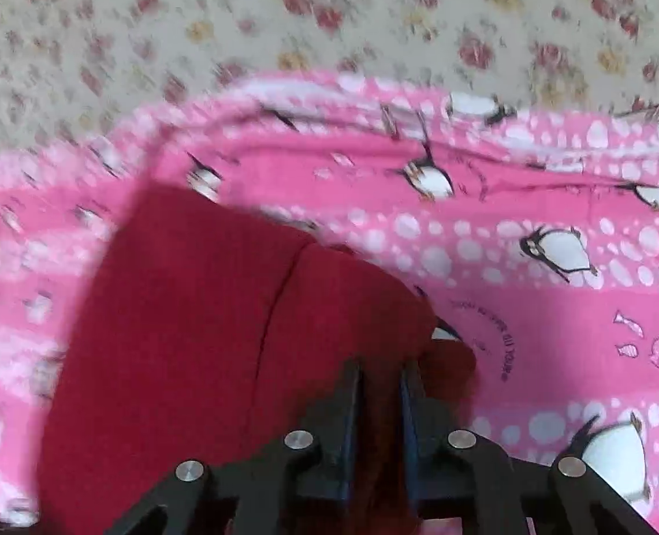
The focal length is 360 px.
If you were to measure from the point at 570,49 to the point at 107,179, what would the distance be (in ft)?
1.42

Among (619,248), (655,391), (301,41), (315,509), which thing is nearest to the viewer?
(315,509)

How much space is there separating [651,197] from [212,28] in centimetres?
39.0

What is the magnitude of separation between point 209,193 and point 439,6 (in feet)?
0.79

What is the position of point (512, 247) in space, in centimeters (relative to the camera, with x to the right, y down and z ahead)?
(11.8, -1.4, 21.0)

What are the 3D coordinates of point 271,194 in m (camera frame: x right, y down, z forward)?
(-0.045, -0.056, 0.268)

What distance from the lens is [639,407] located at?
120mm

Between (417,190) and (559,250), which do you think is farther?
(417,190)

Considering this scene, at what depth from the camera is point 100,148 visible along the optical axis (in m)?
0.28

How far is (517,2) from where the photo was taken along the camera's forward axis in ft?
0.63

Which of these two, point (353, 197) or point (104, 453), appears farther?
point (353, 197)

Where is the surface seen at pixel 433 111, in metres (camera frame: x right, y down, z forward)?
(0.068, -0.107, 0.218)

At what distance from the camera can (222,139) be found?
26.5 cm

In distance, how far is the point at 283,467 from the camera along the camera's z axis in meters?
0.06

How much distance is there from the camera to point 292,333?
130 mm

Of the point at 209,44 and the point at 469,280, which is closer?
the point at 469,280

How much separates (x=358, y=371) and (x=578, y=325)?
144 mm

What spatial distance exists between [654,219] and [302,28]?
0.31 metres

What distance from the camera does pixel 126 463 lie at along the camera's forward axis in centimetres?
12.1

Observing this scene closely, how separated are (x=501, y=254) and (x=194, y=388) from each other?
0.623ft

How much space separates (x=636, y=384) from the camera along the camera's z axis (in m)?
0.13

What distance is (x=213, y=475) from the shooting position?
65 mm

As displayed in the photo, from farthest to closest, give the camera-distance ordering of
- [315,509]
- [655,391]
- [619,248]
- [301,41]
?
1. [301,41]
2. [619,248]
3. [655,391]
4. [315,509]
